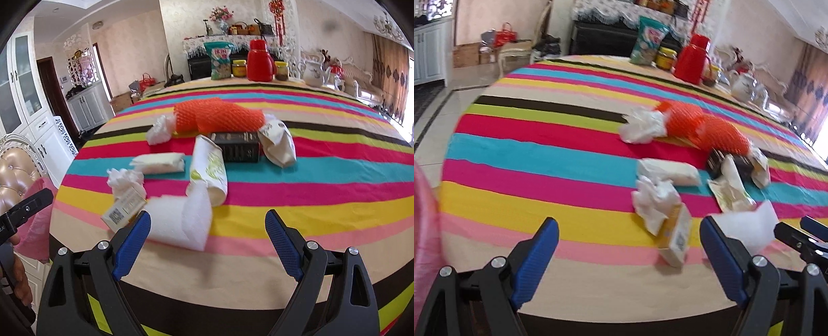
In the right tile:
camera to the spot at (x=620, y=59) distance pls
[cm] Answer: 88.3
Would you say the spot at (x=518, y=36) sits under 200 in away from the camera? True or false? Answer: True
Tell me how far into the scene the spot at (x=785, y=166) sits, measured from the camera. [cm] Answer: 45.0
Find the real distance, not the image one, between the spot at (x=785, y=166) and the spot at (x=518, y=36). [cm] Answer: 417.2
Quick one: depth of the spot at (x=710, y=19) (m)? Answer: 1.928
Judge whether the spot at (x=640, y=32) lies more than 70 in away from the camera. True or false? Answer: False
